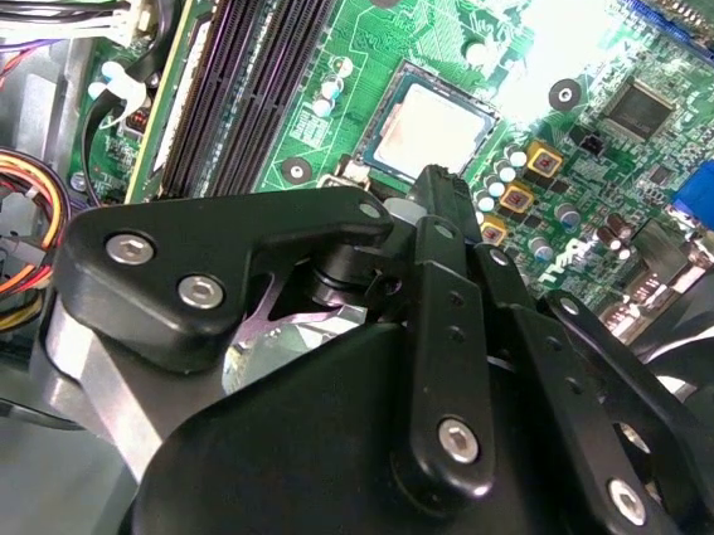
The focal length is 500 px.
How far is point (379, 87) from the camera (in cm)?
18.2
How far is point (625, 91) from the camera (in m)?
0.18
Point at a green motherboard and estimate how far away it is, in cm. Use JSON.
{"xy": [474, 57], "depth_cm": 17.7}
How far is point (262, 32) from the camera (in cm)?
16.8
